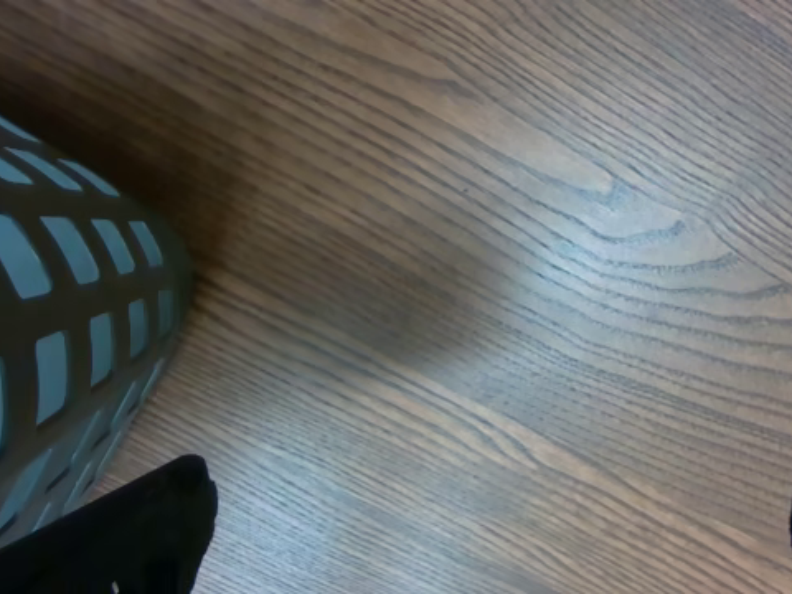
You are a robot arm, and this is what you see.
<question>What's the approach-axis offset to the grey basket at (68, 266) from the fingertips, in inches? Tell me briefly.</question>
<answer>About 2.0 inches.</answer>
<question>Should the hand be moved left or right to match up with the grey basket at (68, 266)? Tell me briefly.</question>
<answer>Easy: left.</answer>
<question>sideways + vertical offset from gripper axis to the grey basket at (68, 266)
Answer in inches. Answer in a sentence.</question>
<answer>It's 3.9 inches to the left and 0.8 inches up in the gripper's frame.</answer>
